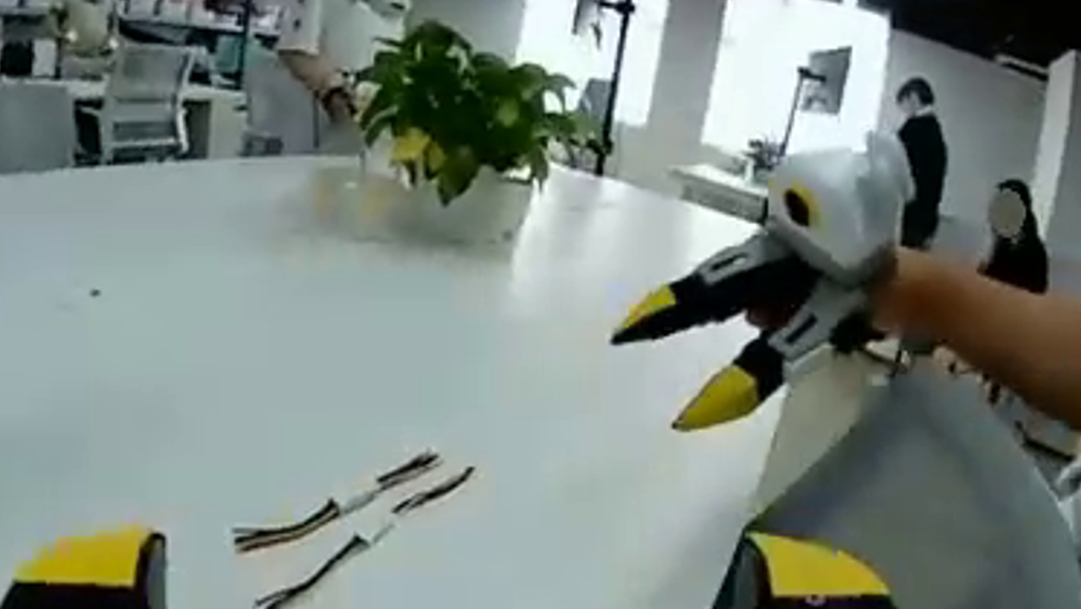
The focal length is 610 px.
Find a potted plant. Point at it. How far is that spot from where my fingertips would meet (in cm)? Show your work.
Where the fingertips would meet: at (446, 496), depth ≈ 12.4 cm
Potted plant: at (470, 120), depth ≈ 88.7 cm
Forward = object depth - fingertip depth = 88.7 - 12.4 = 76.3 cm
Right of the fingertips ≈ 2.0 cm
Down from the fingertips ≈ -25.6 cm
Distance = √(forward² + right² + down²) = √(76.3² + 2.0² + (-25.6)²) = 80.5 cm
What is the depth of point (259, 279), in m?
0.675
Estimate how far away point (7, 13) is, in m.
3.896
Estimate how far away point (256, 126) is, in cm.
293.3
